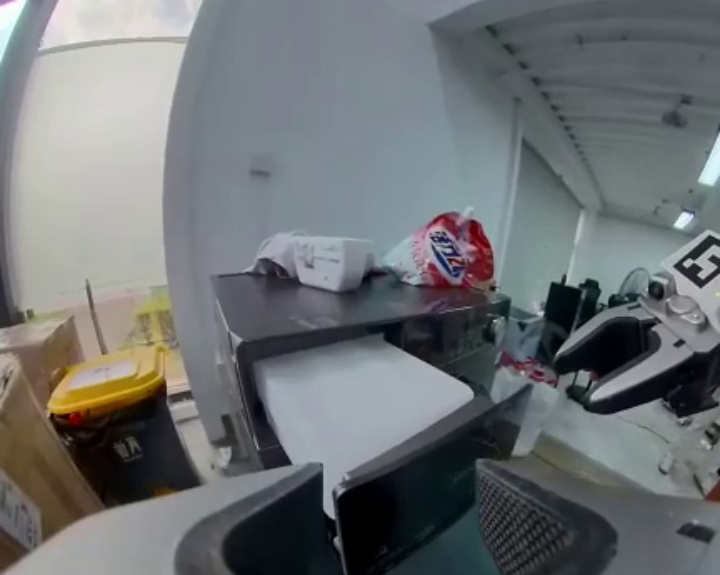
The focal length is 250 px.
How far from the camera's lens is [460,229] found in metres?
0.614

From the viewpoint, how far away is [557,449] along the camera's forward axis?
1094 millimetres

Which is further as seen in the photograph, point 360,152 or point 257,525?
point 360,152

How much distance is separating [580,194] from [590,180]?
371 millimetres

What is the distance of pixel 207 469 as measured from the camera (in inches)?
33.45

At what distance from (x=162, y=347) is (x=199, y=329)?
164 mm

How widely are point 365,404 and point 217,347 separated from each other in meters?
1.034

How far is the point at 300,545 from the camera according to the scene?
0.054m

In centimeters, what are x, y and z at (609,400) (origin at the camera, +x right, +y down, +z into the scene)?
(18.8, 7.7, 12.1)

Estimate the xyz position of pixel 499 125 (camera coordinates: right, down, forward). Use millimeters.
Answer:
(1110, -1437, 1835)

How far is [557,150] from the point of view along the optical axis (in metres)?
2.581

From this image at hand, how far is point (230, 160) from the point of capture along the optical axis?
951mm

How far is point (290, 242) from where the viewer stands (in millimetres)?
532

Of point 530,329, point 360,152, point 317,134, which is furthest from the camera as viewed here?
point 530,329

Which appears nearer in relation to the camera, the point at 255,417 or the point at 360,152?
the point at 255,417

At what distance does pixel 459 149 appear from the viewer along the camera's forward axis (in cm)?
161.9

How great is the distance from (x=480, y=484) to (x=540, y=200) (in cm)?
376.1

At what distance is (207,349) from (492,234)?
2222mm

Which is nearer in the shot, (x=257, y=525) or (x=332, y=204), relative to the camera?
(x=257, y=525)

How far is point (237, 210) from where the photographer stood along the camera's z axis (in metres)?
1.002

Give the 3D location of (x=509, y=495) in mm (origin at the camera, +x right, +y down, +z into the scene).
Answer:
(43, 60, 49)

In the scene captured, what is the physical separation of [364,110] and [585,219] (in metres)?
5.545

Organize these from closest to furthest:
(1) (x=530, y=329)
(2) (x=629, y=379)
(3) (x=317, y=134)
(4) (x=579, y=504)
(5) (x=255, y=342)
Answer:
(4) (x=579, y=504) < (2) (x=629, y=379) < (5) (x=255, y=342) < (3) (x=317, y=134) < (1) (x=530, y=329)
